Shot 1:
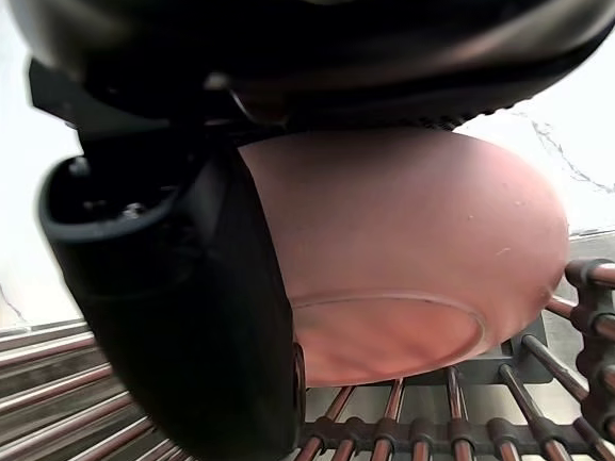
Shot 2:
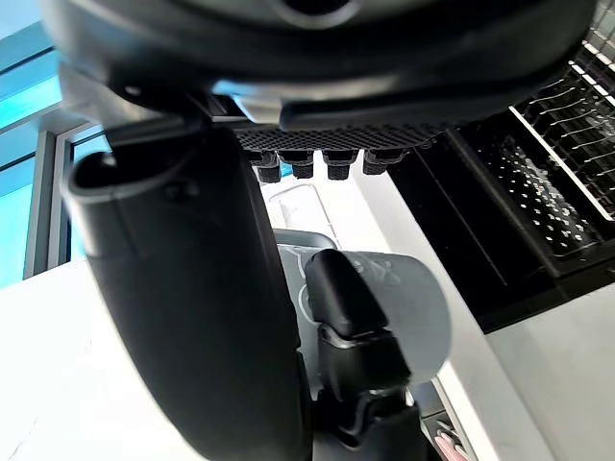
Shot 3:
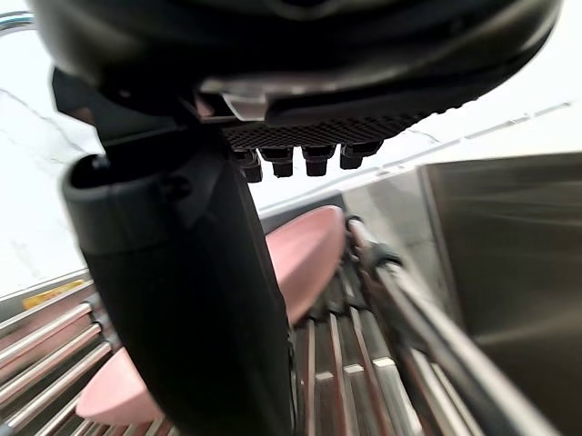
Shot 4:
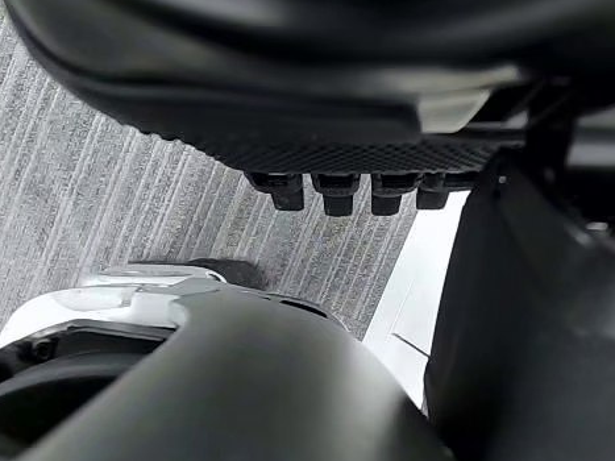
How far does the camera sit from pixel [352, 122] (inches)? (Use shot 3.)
Approximately 2.6 inches.
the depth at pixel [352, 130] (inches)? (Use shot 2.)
Around 2.9 inches.
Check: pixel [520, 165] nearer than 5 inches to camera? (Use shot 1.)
Yes
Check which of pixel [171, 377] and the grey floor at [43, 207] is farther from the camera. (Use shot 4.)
The grey floor at [43, 207], by depth.
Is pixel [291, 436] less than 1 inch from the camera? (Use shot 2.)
No
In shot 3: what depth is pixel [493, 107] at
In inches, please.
14.8 inches.
